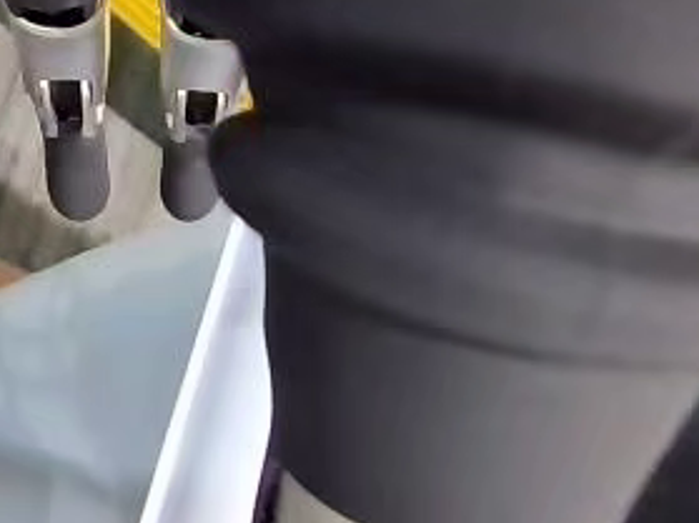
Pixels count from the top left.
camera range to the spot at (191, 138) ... 0.16 m
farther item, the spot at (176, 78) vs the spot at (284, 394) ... The spot at (176, 78)
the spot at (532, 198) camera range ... 0.06 m
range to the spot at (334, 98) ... 0.06 m
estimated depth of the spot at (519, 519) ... 0.08 m
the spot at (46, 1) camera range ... 0.13 m
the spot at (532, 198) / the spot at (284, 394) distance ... 0.03 m
